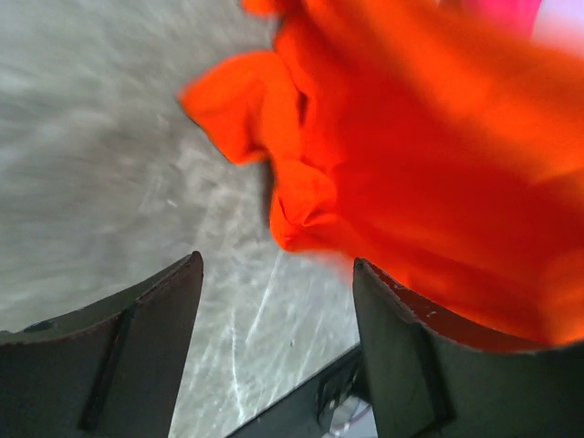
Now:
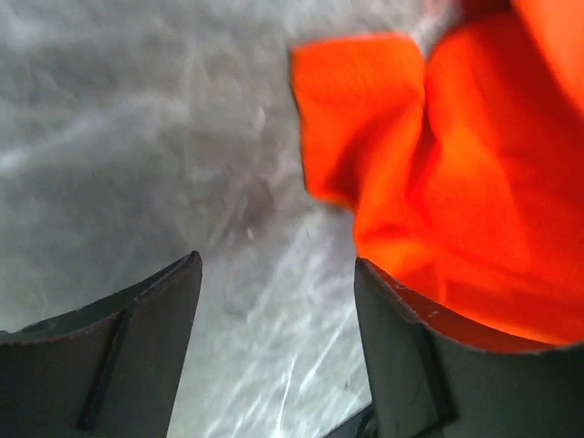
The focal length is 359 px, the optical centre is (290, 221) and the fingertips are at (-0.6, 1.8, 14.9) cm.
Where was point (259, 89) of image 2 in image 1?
[157, 103]
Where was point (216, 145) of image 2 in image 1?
[134, 140]
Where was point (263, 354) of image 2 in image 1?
[203, 304]
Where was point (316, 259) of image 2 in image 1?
[230, 225]
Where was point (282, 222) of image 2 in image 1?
[195, 195]
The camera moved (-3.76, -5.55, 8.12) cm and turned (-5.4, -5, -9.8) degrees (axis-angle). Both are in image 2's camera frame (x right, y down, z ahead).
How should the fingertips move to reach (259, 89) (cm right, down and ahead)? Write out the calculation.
Match in image 1: (157, 103)
Lens distortion: small
Without the rotation = (157, 103) rotated by (5.4, 5, 9.8) degrees = (212, 49)
Disparity in x = 212 - 259 = -47 px
Pixels from centre = 212 - 290 = -78 px
Depth = (focal length * move right - pixels from centre * move ahead) / disparity = (359 * (-3.76) - (-78) * 8.12) / (-47) = (-1349.84 - (-633.36)) / (-47) = -716.48 / (-47) = 15.2 cm
Right of the camera = (x - centre x) * depth / focal length = (259 - 290) * 15.2 / 359 = -1.3 cm
Down from the camera = (y - centre y) * depth / focal length = (89 - 221) * 15.2 / 359 = -5.6 cm
Offset = (right, down, depth) - fingertips = (-1.3, -5.6, 15.2) - (-0.6, 1.8, 14.9) = (-0.7, -7.4, 0.3) cm
Between the fingers? no
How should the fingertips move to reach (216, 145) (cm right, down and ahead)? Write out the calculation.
Match in image 1: (134, 140)
Lens distortion: small
Without the rotation = (134, 140) rotated by (5.4, 5, 9.8) degrees = (185, 84)
Disparity in y = 84 - 145 = -61 px
Pixels from centre = 84 - 221 = -137 px
Depth = (focal length * move down - pixels from centre * move ahead) / disparity = (359 * (-5.55) - (-137) * 8.12) / (-61) = (-1992.45 - (-1112.44)) / (-61) = -880.01 / (-61) = 14.4 cm
Right of the camera = (x - centre x) * depth / focal length = (216 - 290) * 14.4 / 359 = -3.0 cm
Down from the camera = (y - centre y) * depth / focal length = (145 - 221) * 14.4 / 359 = -3.0 cm
Offset = (right, down, depth) - fingertips = (-3.0, -3.0, 14.4) - (-0.6, 1.8, 14.9) = (-2.4, -4.8, -0.5) cm
Between the fingers? no
